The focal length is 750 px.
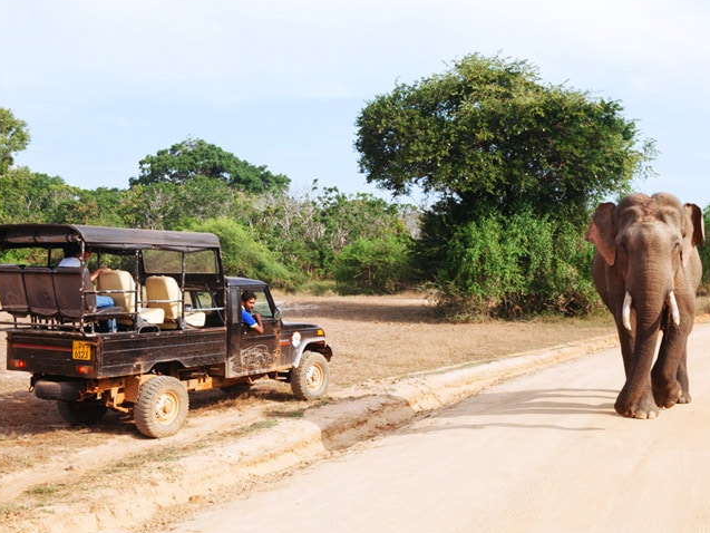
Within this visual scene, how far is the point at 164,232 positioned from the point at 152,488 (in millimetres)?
3794

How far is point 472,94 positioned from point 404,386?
17226 millimetres

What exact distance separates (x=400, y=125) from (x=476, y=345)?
1044 centimetres

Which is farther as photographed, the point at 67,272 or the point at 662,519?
the point at 67,272

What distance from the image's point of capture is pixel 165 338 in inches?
373

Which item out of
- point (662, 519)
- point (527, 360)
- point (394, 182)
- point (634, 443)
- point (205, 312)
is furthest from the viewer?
point (394, 182)

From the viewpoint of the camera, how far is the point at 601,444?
765 centimetres

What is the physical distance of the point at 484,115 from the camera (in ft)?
86.7

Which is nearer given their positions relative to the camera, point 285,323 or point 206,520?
point 206,520

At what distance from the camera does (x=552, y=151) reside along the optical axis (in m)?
26.7

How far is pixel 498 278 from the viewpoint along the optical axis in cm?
2695

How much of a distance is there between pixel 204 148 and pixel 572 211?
5591 cm

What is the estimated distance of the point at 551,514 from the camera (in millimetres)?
5635

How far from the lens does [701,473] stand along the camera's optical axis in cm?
656

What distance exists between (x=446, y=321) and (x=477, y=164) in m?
6.34

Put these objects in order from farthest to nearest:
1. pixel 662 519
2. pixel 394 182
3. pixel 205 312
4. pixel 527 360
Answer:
1. pixel 394 182
2. pixel 527 360
3. pixel 205 312
4. pixel 662 519

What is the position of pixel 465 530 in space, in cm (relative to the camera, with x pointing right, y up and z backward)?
(80, -191, -539)

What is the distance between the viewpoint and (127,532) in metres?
6.32

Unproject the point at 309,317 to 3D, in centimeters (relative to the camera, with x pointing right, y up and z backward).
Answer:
(-179, -198, -2923)

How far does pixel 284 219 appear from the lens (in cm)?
5638

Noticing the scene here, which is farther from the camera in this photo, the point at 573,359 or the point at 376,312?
the point at 376,312

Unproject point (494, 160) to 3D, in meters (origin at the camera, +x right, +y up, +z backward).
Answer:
(4.99, 3.81, -26.63)

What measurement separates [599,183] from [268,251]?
80.7 ft
